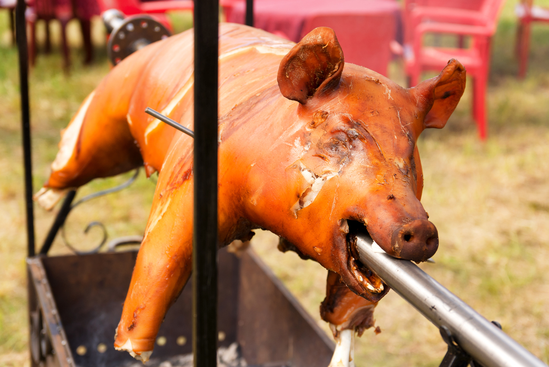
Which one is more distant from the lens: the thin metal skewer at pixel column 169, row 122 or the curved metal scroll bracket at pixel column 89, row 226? the curved metal scroll bracket
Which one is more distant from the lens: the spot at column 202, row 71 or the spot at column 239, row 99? the spot at column 239, row 99
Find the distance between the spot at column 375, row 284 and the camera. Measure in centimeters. 103.5 cm
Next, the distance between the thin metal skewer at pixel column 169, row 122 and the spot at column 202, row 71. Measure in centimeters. 16.9 cm
